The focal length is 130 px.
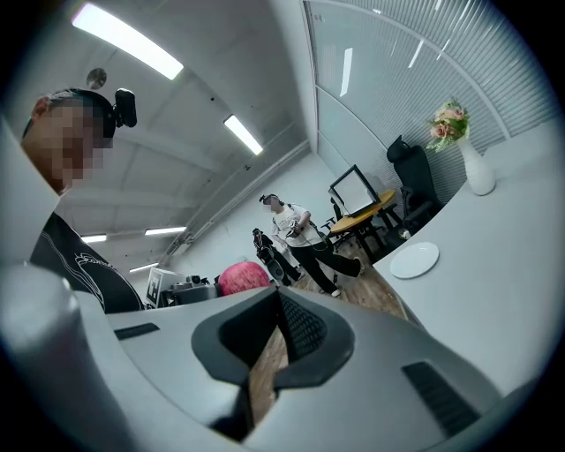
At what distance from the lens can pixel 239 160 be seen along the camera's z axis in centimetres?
380.9

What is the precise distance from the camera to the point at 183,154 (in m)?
2.530

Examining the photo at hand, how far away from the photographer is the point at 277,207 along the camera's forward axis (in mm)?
1880

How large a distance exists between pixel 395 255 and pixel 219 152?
3.980 meters

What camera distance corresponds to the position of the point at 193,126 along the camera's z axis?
6.968ft

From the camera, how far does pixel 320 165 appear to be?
11.916 feet

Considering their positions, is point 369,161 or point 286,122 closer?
point 369,161

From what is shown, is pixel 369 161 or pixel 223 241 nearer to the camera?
pixel 369 161

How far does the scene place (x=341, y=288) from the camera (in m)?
1.729

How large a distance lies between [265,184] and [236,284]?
417.1 cm

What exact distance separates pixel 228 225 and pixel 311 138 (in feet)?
12.313

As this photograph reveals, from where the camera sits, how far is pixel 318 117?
1991 millimetres

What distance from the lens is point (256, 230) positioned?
3.117m

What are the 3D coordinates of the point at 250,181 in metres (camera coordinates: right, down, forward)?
(-0.971, -1.283, 3.974)

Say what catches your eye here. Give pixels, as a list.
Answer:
- plate [415,259]

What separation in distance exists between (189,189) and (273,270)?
3.468 metres

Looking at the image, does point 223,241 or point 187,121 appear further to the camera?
point 223,241

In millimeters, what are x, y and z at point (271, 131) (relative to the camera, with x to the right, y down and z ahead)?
(-294, -2624, 3414)
